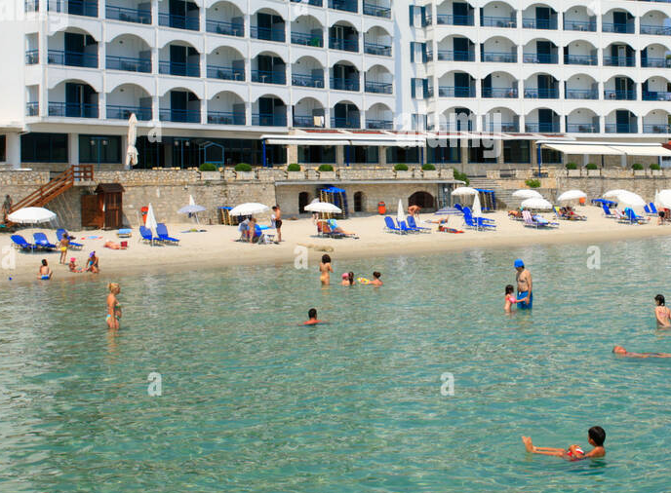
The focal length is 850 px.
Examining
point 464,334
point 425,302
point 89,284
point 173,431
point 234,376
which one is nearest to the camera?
point 173,431

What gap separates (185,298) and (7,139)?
26.1 meters

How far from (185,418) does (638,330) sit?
35.4 ft

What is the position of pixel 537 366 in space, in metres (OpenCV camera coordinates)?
(3.92, 2.34, 16.29)

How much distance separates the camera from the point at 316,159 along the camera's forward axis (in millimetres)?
58205

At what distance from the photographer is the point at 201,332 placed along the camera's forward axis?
20.9m

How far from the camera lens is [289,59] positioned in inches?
2197

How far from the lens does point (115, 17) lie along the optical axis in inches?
1934

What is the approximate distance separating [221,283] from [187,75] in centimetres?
2537

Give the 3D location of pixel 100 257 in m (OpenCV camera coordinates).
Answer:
(-9.17, 0.37, 35.24)

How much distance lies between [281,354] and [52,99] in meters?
33.5

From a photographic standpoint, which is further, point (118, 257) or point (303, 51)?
point (303, 51)

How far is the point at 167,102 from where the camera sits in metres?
51.7

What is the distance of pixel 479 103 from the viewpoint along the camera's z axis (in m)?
63.0

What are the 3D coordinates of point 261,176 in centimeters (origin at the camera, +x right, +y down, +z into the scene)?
(-382, -372, 4548)

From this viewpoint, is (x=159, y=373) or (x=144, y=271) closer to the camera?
(x=159, y=373)

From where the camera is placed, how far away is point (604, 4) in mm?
64375

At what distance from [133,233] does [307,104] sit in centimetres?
2082

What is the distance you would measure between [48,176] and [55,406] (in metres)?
28.4

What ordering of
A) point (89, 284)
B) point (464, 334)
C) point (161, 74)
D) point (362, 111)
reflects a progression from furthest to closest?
point (362, 111), point (161, 74), point (89, 284), point (464, 334)

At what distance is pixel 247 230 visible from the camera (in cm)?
3922

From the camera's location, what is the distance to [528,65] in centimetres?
6390

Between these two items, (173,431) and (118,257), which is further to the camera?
(118,257)
